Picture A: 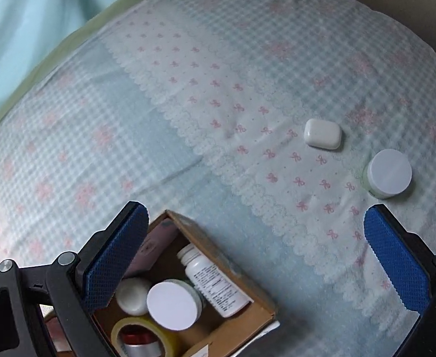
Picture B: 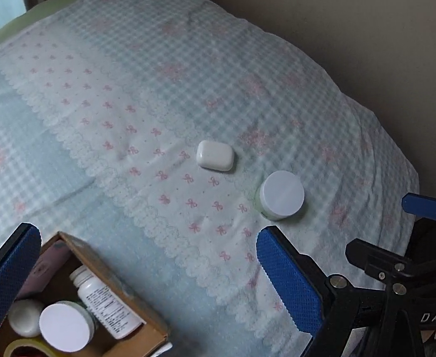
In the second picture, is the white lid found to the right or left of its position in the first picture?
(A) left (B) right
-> (A)
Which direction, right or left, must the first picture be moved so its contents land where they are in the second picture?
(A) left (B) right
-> (A)
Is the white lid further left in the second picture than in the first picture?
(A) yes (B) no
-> (A)
